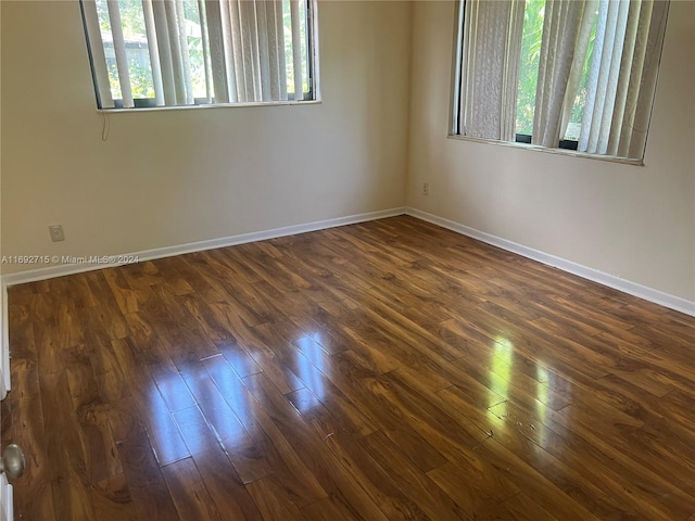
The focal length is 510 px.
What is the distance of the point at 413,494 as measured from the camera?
165 centimetres

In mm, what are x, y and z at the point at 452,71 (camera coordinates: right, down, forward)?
(825, -1492, 4047)

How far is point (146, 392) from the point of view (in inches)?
86.3

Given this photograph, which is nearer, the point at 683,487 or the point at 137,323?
the point at 683,487

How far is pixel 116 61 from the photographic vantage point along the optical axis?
3270 millimetres

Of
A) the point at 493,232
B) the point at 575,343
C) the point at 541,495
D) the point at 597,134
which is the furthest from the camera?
the point at 493,232

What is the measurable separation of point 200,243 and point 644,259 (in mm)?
3010

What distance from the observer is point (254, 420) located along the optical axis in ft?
6.59

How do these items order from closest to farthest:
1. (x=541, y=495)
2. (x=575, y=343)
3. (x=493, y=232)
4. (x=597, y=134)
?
1. (x=541, y=495)
2. (x=575, y=343)
3. (x=597, y=134)
4. (x=493, y=232)

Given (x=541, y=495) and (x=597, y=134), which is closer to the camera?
(x=541, y=495)

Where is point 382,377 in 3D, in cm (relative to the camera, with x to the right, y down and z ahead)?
(16, 52, 228)

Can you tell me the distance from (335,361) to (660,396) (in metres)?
1.39

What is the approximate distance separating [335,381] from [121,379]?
95 cm

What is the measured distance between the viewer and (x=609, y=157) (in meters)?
3.07

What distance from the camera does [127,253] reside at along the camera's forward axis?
3.67 metres

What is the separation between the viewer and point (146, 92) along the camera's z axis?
344 cm

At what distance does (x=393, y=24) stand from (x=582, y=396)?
3348 mm

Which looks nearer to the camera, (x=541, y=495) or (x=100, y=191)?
(x=541, y=495)

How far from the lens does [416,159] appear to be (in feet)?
15.2

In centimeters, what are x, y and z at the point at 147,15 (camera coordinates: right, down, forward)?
(-127, -156, 327)

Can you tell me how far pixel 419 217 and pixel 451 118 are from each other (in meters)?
0.95

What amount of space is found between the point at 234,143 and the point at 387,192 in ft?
4.96

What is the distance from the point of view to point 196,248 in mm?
3910
